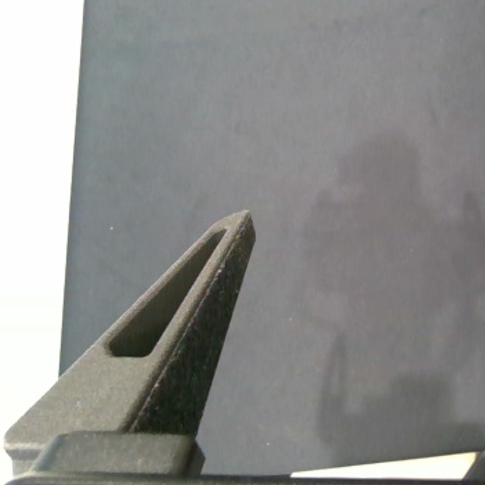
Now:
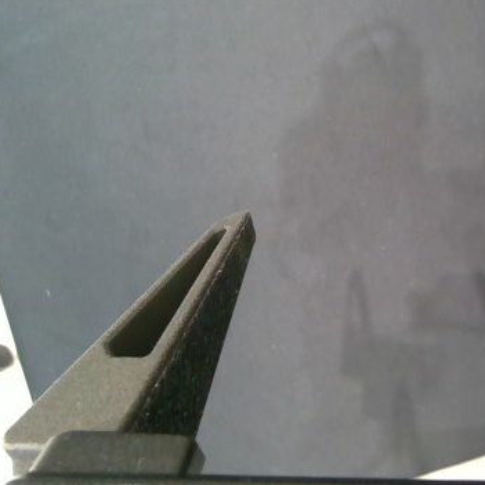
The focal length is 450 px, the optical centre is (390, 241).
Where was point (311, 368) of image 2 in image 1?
[317, 344]
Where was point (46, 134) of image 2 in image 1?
[155, 106]
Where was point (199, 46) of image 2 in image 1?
[299, 75]
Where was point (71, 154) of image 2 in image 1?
[170, 125]
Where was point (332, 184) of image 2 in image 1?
[374, 202]
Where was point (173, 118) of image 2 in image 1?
[262, 121]
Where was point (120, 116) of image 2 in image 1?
[220, 108]
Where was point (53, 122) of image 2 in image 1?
[164, 98]
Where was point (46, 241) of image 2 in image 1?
[125, 186]
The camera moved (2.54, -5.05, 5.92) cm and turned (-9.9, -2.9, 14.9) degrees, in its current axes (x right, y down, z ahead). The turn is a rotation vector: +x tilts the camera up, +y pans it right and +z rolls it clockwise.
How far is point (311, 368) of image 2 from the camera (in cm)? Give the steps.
In image 1: (317, 344)
Lens distortion: small
Without the rotation = (317, 344) rotated by (9.9, 2.9, -14.9) degrees = (360, 277)
Disparity in y = 277 - 368 = -91 px
Pixels from centre = 277 - 241 = 36 px
Depth = (focal length · move down - pixels from centre · move ahead) / disparity = (450 · (-5.05) - 36 · 5.92) / (-91) = (-2272.5 - 213.12) / (-91) = -2485.62 / (-91) = 27.3 cm
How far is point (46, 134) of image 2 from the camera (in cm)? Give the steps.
In image 1: (155, 106)
Lens distortion: too large to triangulate
Estimated depth ≈ 30.1 cm
